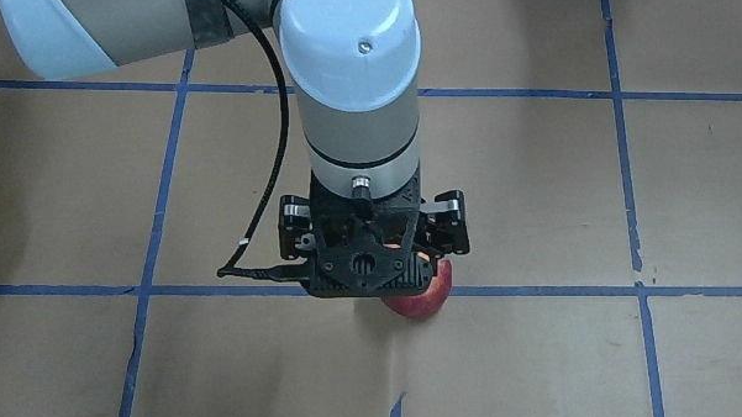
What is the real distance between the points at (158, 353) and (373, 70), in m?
0.475
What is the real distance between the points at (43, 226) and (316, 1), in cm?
54.9
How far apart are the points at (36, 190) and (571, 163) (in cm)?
56.2
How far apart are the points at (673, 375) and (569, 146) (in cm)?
26.8
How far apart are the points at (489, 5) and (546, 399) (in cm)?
47.7
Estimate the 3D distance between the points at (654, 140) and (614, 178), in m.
0.067
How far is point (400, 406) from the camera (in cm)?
79.8
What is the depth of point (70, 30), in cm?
50.5
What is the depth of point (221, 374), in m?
0.804
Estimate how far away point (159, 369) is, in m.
0.802
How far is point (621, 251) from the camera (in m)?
0.885
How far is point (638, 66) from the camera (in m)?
1.004
